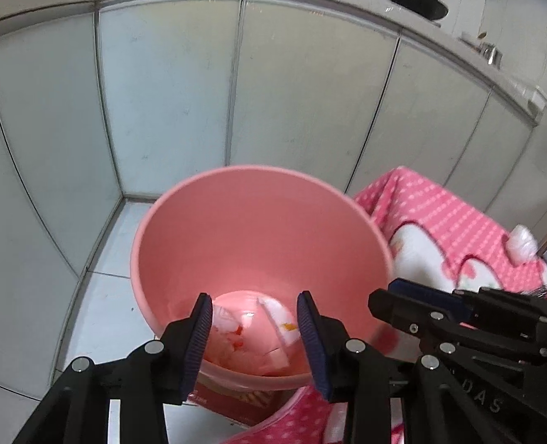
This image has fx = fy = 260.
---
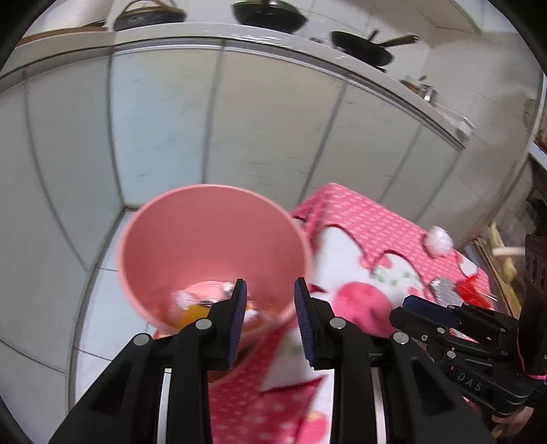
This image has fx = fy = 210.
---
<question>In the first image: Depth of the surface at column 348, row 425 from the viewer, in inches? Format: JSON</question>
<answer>{"answer_in": 1.9}</answer>
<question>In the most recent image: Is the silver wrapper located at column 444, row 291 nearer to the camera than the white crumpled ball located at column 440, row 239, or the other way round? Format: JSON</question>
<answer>{"answer": "silver wrapper"}</answer>
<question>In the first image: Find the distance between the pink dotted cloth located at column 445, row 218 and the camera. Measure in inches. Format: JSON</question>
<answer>{"answer_in": 11.6}</answer>
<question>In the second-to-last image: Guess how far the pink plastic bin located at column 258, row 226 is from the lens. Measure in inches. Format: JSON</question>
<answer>{"answer_in": 12.7}</answer>
